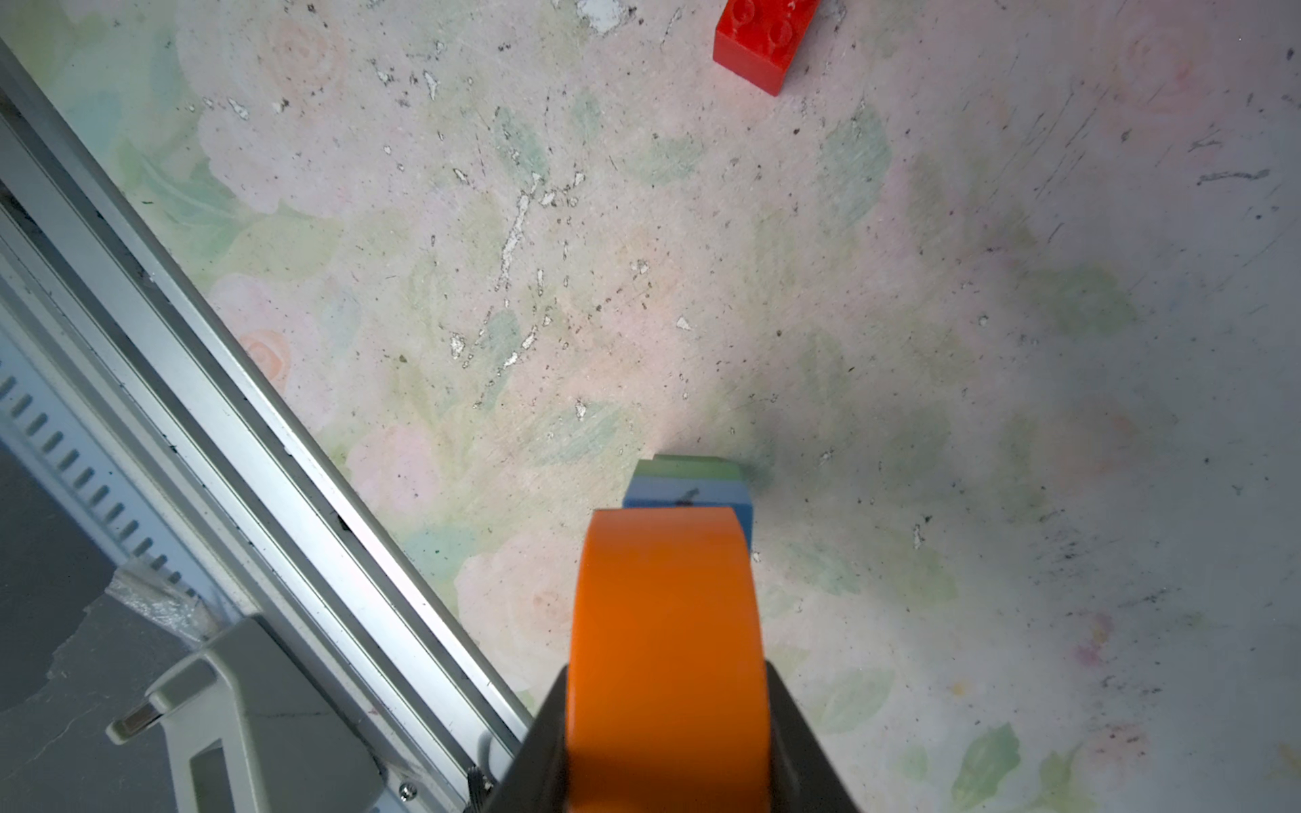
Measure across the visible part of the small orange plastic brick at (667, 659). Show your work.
Real size ≈ 3.1 cm
Edges: (570, 659), (763, 659)
Size in the image = 763 − 570 = 193 px
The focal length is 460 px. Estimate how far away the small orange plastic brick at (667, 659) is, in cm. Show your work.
Distance = focal length × real size ÷ size in the image = 460 × 3.1 ÷ 193 = 7.4 cm
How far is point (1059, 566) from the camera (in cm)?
22.5
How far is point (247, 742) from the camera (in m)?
0.218
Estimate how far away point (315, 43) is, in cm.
20.7
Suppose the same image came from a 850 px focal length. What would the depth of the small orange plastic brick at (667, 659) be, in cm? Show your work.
Distance = focal length × real size ÷ size in the image = 850 × 3.1 ÷ 193 = 13.7 cm
